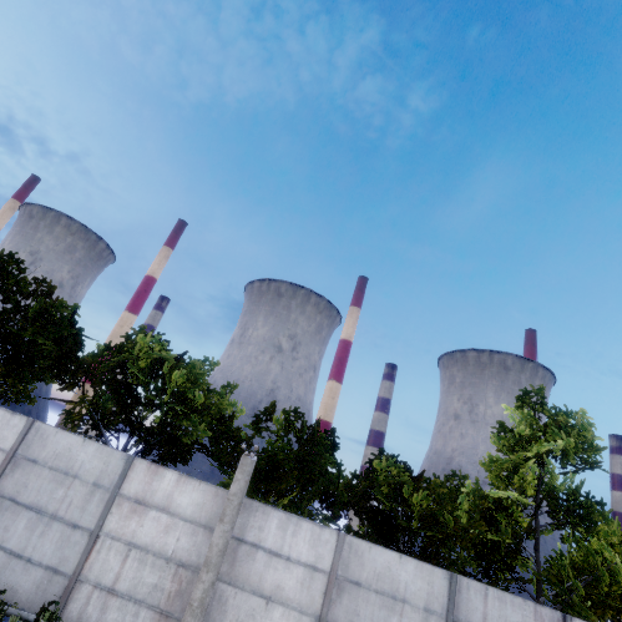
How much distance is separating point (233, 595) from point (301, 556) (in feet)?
5.83

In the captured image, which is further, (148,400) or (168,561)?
(148,400)

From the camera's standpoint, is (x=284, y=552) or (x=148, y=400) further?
(x=148, y=400)

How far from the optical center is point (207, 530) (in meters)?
10.4

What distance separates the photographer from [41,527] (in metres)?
10.1

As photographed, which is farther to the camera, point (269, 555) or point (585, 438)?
point (585, 438)

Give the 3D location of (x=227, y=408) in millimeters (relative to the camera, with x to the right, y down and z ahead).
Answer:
(-3916, 4491, 18712)

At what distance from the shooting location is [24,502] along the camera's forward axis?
33.6ft

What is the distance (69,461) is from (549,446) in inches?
581

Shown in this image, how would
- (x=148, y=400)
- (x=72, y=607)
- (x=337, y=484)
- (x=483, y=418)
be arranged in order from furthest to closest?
(x=483, y=418) → (x=148, y=400) → (x=337, y=484) → (x=72, y=607)

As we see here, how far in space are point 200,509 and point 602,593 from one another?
38.3ft

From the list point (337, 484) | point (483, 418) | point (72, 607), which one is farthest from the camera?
point (483, 418)

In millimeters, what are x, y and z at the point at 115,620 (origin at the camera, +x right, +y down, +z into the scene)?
(-4531, 7098, 9539)

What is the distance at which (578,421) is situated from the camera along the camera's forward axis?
14.1m

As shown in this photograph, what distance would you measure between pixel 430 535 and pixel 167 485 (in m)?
8.58

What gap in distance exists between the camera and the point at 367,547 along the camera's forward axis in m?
10.6

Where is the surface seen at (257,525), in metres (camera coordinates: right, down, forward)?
(-1.40, 5.46, 10.56)

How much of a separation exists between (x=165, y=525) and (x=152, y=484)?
1.04 meters

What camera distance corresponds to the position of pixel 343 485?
14722 millimetres

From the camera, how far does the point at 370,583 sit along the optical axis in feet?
33.8

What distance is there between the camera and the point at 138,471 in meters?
10.8

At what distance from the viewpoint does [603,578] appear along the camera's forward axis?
11569 mm

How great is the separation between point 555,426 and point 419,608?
8.12 meters
